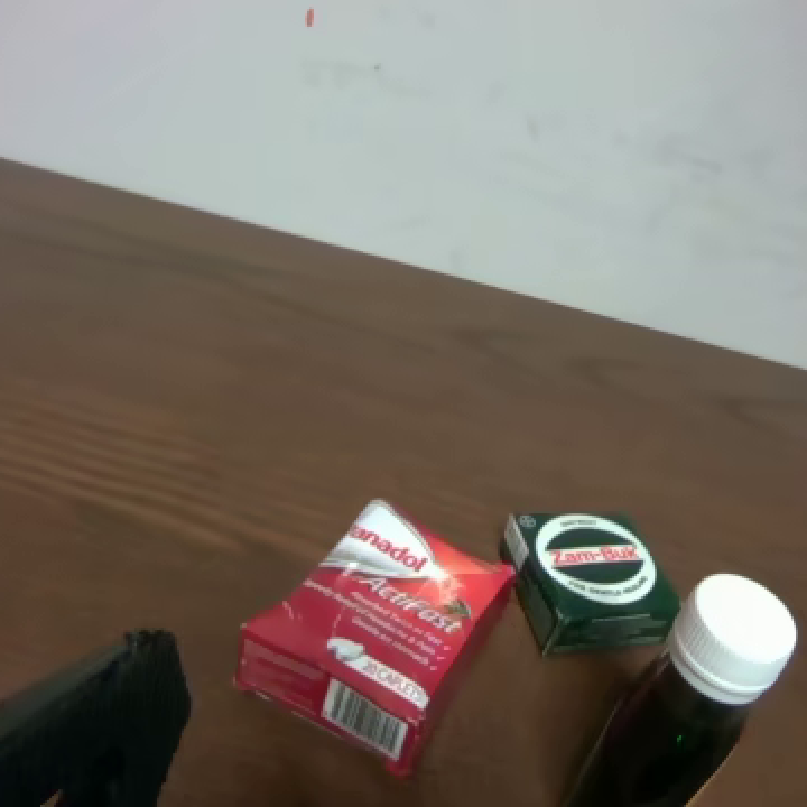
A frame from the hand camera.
end effector to the red packet @ (377, 635) axial - 12.5 cm
end effector to the small green tin @ (588, 577) axial - 18.8 cm
gripper advance to level with the dark bottle @ (700, 687) - 7.1 cm
the dark bottle @ (700, 687) alignment move from the gripper axis - right: 5.1 cm, down: 8.2 cm
